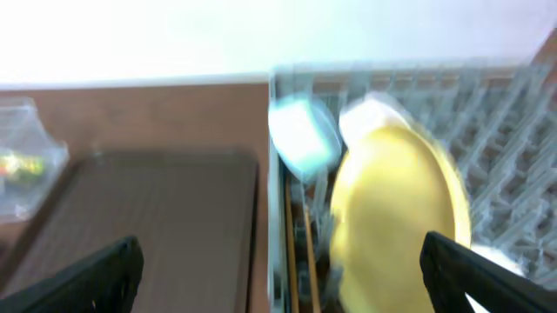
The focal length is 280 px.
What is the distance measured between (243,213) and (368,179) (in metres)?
0.176

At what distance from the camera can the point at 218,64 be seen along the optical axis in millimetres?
589

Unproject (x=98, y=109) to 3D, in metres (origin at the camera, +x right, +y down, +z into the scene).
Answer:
(-0.360, -0.092, 0.570)

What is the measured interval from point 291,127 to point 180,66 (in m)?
0.360

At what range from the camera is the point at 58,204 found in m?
0.407

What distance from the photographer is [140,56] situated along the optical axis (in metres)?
0.574

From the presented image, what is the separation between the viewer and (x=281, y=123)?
35.1 centimetres

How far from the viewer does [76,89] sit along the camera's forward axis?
0.627 meters

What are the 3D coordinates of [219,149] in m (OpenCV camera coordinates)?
(-0.095, -0.010, 0.481)

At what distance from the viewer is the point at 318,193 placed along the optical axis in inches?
13.96

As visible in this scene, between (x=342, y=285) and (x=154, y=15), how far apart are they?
541 mm

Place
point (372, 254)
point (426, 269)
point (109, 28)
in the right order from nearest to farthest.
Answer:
point (426, 269) → point (372, 254) → point (109, 28)

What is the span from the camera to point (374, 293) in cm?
27.3

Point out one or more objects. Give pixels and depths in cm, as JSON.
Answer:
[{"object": "plate", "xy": [396, 209], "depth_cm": 27.2}]

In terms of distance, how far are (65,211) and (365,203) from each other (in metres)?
0.410

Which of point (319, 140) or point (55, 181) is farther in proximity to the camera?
point (55, 181)

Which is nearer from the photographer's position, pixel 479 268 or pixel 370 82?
pixel 479 268

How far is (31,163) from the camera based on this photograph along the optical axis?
0.447 metres
